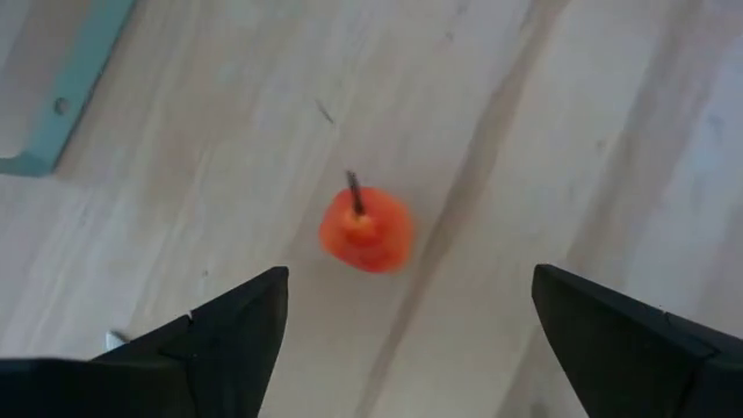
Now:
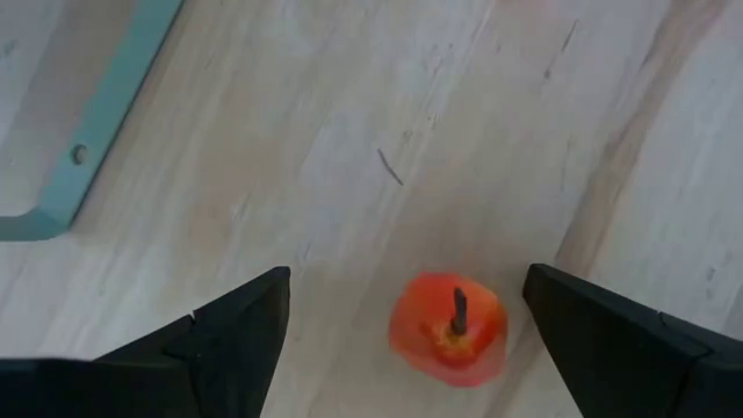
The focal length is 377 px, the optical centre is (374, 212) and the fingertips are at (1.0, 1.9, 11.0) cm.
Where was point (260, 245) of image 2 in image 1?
[219, 183]
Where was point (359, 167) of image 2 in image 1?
[298, 115]
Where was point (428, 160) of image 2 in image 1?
[354, 106]
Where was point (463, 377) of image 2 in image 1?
[373, 257]
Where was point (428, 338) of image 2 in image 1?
[343, 228]
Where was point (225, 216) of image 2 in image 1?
[188, 160]
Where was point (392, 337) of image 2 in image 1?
[321, 238]
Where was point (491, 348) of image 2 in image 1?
[392, 234]
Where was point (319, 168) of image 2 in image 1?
[266, 117]
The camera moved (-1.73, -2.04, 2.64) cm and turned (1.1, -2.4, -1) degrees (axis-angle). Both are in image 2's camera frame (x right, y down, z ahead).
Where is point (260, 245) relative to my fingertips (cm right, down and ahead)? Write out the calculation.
Match in image 1: (219, 183)
Lens distortion: small
Corrected for the turn = (219, 183) rotated by (-1.1, 2.4, 1) degrees = (238, 188)
Parallax in y = 188 − 245 = -57 px
Pixels from centre = 188 − 212 = -24 px
Depth = (focal length × move down − pixels from centre × move ahead) / parallax = (377 × (-2.04) − (-24) × 2.64) / (-57) = (-769.08 − (-63.36)) / (-57) = -705.72 / (-57) = 12.4 cm
Right of the camera = (x − centre x) × depth / focal length = (260 − 374) × 12.4 / 377 = -3.7 cm
Down from the camera = (y − centre y) × depth / focal length = (245 − 212) × 12.4 / 377 = 1.1 cm
Offset = (right, down, depth) − fingertips = (-3.7, 1.1, 12.4) − (1.0, 1.9, 11.0) = (-4.7, -0.8, 1.4) cm
Would closing now pinch that exact spot? no
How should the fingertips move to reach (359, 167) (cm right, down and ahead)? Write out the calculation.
Match in image 1: (298, 115)
Lens distortion: small
Corrected for the turn = (298, 115) rotated by (-1.1, 2.4, 1) degrees = (316, 122)
Parallax in y = 122 − 167 = -45 px
Pixels from centre = 122 − 212 = -90 px
Depth = (focal length × move down − pixels from centre × move ahead) / parallax = (377 × (-2.04) − (-90) × 2.64) / (-45) = (-769.08 − (-237.6)) / (-45) = -531.48 / (-45) = 11.8 cm
Right of the camera = (x − centre x) × depth / focal length = (359 − 374) × 11.8 / 377 = -0.5 cm
Down from the camera = (y − centre y) × depth / focal length = (167 − 212) × 11.8 / 377 = -1.4 cm
Offset = (right, down, depth) − fingertips = (-0.5, -1.4, 11.8) − (1.0, 1.9, 11.0) = (-1.5, -3.3, 0.8) cm
Would closing now pinch that exact spot? no
